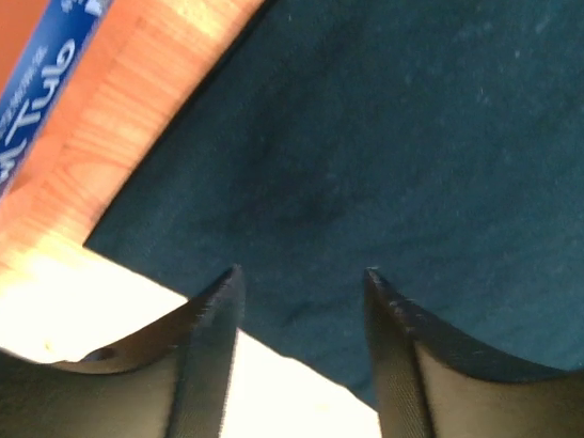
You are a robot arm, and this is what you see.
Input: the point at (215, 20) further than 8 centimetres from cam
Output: Yes
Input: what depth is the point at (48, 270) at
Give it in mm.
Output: 171 millimetres
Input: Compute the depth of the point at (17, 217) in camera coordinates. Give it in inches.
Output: 6.3 inches
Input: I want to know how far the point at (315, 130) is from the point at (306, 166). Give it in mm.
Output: 14 millimetres
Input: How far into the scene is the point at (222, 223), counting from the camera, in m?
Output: 0.172 metres
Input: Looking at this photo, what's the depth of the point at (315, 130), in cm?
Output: 16.2 centimetres
